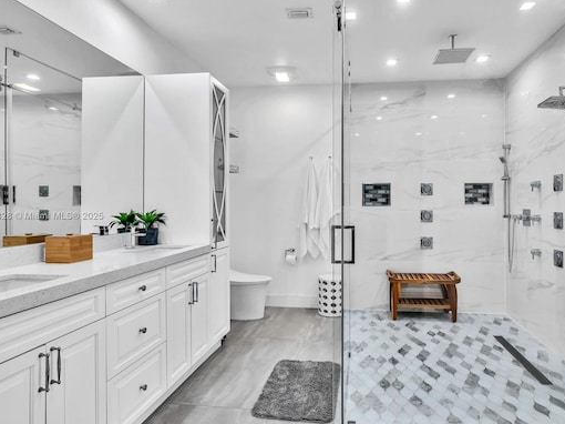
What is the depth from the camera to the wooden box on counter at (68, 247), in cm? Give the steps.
Edges: (44, 249), (93, 248)
Physical size across the view ≈ 25.0 cm
Apparent size = √((93 - 44)² + (249 - 248)²) = 49 px
Focal length ≈ 360 px
Distance from the camera = focal length · physical size / apparent size = 360 · 25.0 / 49 = 183.7 cm
